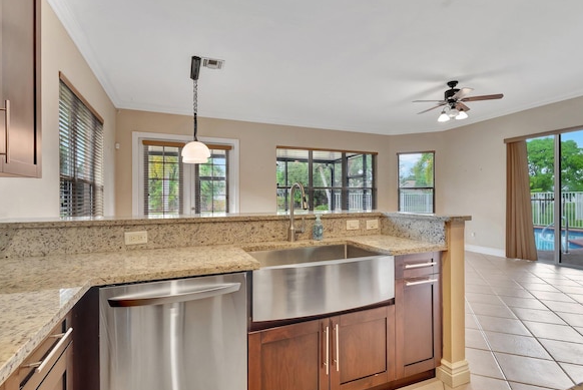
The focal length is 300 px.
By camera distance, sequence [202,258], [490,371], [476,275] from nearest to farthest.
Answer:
[202,258]
[490,371]
[476,275]

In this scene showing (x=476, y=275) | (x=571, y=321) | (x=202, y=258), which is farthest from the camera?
(x=476, y=275)

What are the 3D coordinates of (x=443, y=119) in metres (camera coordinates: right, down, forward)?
(2.21, -1.09, 4.33)

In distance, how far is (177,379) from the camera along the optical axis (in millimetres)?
1307

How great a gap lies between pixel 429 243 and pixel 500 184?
466cm

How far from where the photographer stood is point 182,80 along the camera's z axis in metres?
4.05

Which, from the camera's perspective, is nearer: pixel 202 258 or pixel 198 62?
pixel 202 258

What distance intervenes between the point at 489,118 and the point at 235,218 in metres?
5.84

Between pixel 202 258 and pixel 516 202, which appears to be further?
pixel 516 202

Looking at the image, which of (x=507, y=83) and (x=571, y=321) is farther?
(x=507, y=83)

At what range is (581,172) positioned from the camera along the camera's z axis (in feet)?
15.1

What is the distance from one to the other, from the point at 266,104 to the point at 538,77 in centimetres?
387

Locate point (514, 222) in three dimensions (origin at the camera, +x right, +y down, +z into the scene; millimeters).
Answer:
(4014, 489, 5285)

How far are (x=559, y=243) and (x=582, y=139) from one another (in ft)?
5.51

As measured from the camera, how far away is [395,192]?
6.91m

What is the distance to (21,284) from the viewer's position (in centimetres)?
110

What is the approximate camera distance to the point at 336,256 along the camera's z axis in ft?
7.45

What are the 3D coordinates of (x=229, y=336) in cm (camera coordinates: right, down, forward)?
(-29, 66, 139)

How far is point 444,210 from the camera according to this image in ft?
21.6

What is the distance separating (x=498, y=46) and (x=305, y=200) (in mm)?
2765

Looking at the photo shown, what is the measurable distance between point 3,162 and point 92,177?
9.31ft

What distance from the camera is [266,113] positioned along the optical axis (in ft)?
18.5

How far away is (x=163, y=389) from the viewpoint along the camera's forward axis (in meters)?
1.29
